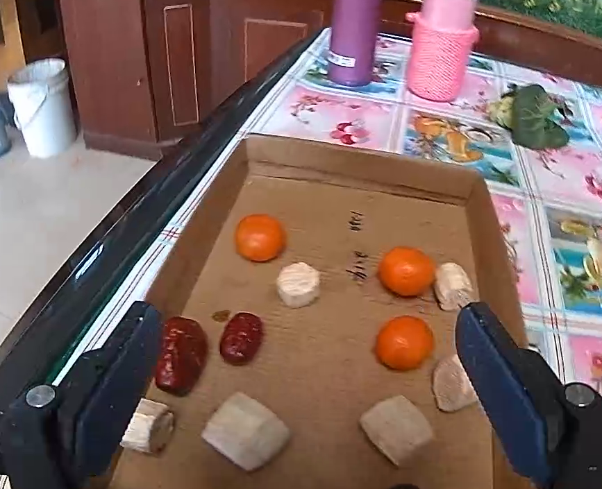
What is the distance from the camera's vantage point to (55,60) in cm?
156.9

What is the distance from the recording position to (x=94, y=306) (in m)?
0.258

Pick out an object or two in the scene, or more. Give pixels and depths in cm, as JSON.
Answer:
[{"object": "cardboard tray", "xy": [362, 166], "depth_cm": 34.7}]

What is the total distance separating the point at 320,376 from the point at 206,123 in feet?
1.010

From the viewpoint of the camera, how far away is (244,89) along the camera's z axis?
1.622 ft

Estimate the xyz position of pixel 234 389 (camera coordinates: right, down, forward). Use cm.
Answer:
(-3.6, 8.0, 22.3)

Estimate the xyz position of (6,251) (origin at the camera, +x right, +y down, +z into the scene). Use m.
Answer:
(-1.033, 0.059, 1.246)

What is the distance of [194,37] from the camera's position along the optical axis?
1374 millimetres

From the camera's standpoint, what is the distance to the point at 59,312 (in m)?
0.250

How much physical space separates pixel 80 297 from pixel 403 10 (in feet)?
4.189

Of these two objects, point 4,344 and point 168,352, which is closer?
point 168,352

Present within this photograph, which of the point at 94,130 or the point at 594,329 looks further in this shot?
the point at 94,130

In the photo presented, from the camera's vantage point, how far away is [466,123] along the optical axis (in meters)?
0.468

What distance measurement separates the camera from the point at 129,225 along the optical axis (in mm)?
317

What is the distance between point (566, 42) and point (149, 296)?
1422 millimetres

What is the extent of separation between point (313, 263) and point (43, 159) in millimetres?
1808

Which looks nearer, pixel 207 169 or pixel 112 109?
pixel 207 169

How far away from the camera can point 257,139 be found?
34.8 centimetres
